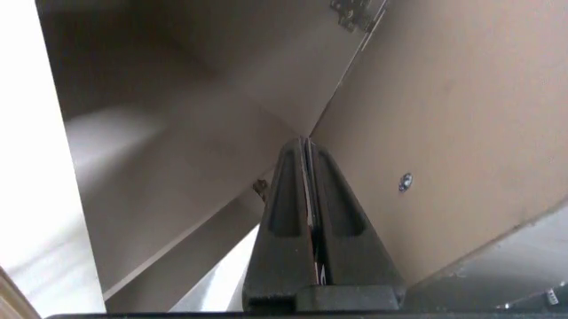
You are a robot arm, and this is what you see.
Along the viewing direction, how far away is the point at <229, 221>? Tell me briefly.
The point at <229, 221> is at a depth of 62.2 centimeters.
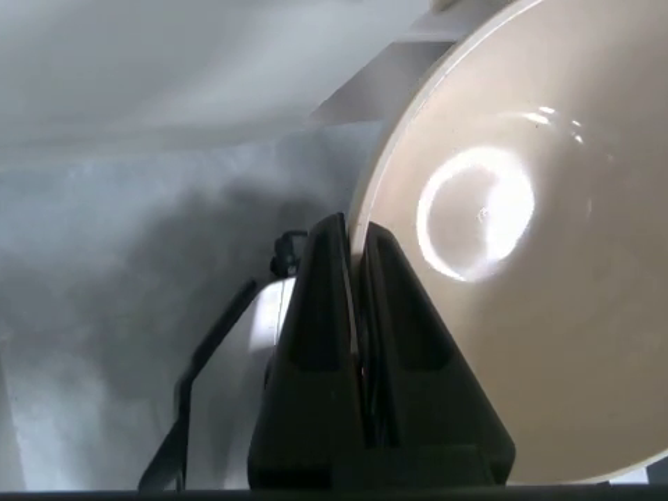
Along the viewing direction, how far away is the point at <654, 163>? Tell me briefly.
The point at <654, 163> is at a depth of 15.2 centimeters.
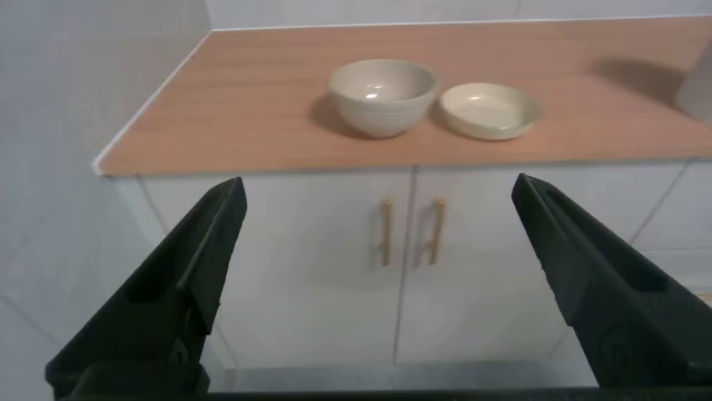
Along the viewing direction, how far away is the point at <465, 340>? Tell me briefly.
The point at <465, 340> is at a depth of 81.5 centimeters.
